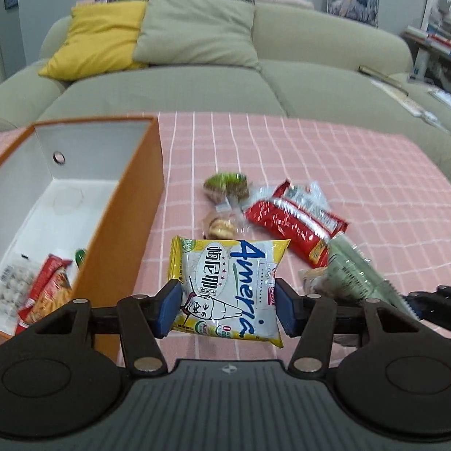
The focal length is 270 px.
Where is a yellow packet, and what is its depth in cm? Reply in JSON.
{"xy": [228, 279], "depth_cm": 15.1}
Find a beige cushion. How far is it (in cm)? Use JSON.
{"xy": [186, 27], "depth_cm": 78.1}
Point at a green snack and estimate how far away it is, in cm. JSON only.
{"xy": [348, 279], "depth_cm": 16.7}
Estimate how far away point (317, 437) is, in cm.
3.7
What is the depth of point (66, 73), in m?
0.75
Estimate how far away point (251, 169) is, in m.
0.45
